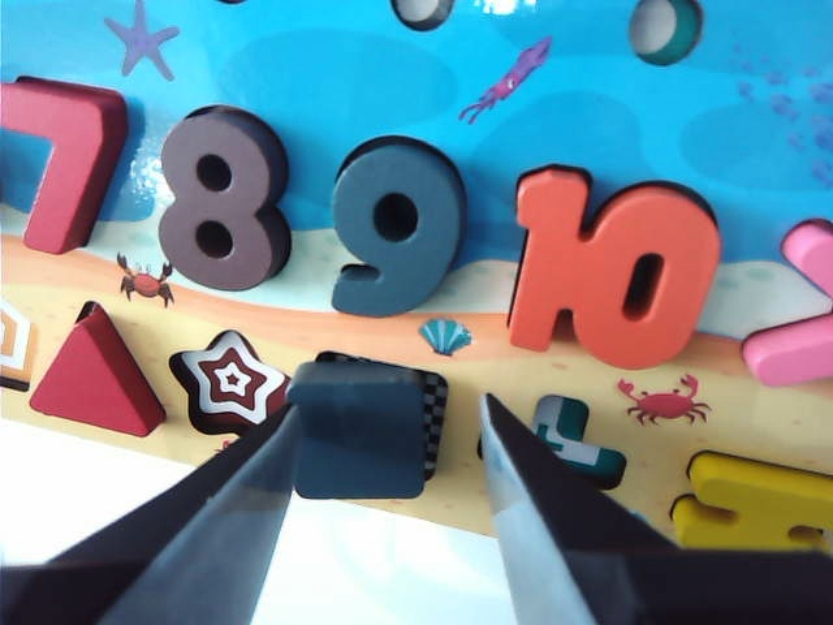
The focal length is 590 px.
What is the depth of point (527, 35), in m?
0.11
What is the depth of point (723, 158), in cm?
11.4
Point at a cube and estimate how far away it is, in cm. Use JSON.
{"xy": [361, 427], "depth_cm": 14.0}
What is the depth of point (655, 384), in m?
0.14
